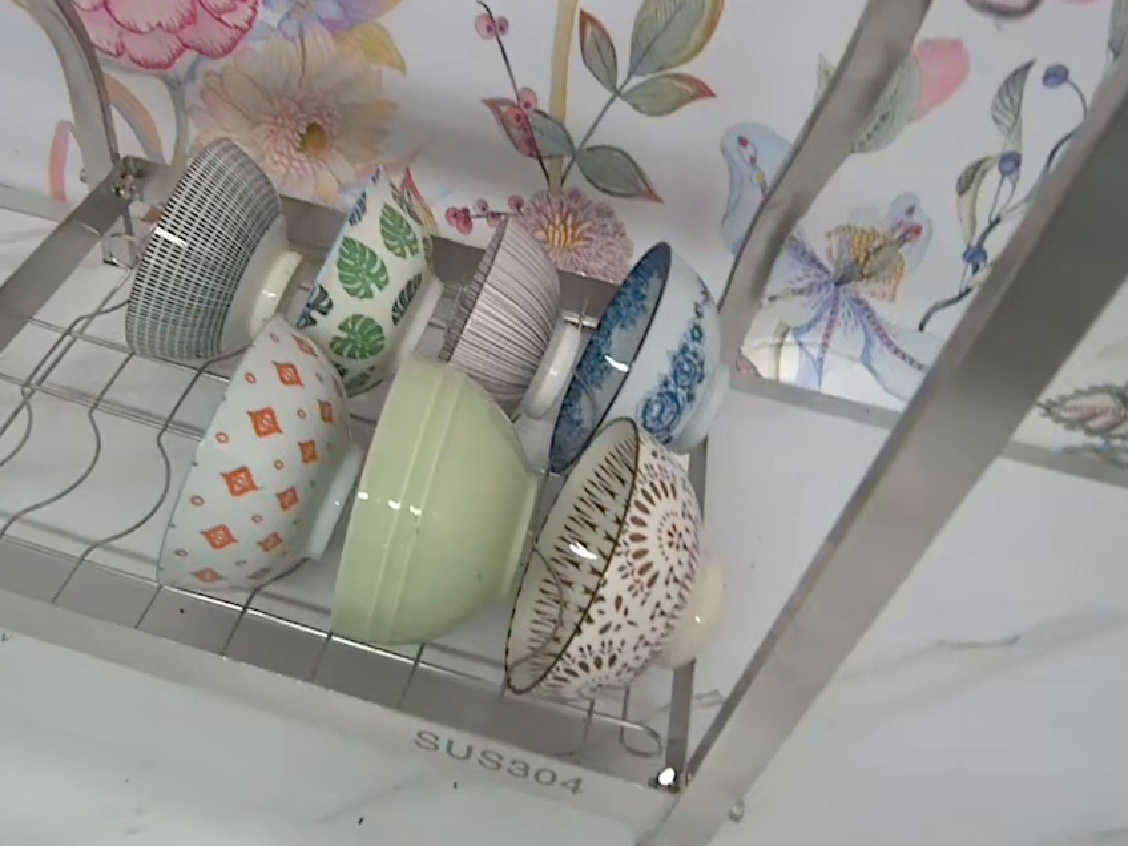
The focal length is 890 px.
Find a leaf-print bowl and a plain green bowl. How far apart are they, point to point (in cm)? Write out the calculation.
Leaf-print bowl: at (377, 290), depth ≈ 41.6 cm
Plain green bowl: at (447, 484), depth ≈ 32.0 cm
Difference in the image plane ≈ 8.9 cm
Depth difference = 41.6 − 32.0 = 9.6 cm
Distance = √(difference in the image plane² + depth difference²) = √(8.9² + 9.6²) = 13.1 cm
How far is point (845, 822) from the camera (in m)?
0.39
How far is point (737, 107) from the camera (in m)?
0.52
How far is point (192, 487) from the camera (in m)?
0.32
